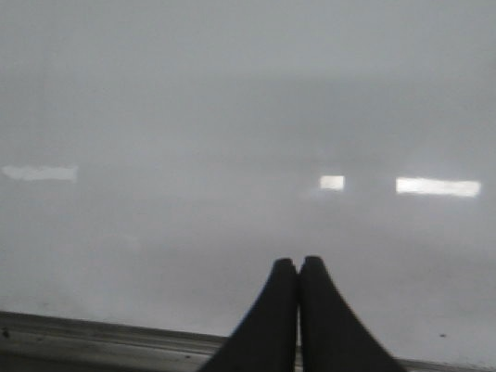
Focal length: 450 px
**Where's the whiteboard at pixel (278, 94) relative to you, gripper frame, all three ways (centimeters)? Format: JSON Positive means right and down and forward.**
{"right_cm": -0.9, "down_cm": -2.8, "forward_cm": 11.6}

